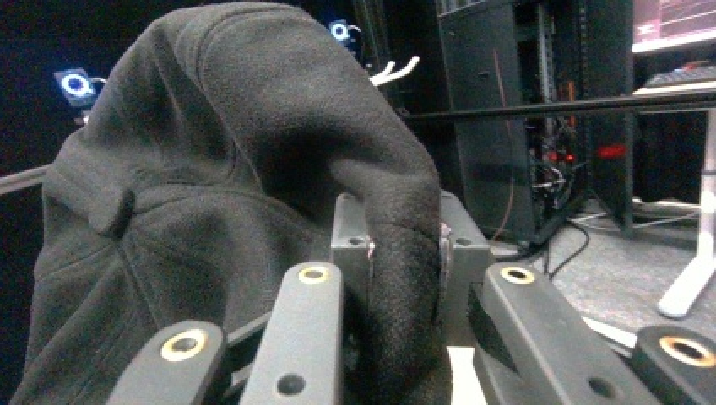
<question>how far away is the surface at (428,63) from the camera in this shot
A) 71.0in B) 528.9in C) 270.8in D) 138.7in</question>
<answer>A</answer>
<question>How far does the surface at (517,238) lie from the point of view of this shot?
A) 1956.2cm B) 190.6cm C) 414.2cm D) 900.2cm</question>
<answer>B</answer>
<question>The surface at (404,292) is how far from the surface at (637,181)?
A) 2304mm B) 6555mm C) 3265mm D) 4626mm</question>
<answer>A</answer>
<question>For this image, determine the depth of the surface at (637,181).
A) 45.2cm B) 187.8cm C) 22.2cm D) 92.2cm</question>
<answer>B</answer>
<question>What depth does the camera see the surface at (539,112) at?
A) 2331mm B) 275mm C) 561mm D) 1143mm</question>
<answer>D</answer>
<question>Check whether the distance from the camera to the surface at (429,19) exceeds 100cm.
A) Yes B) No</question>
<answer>A</answer>
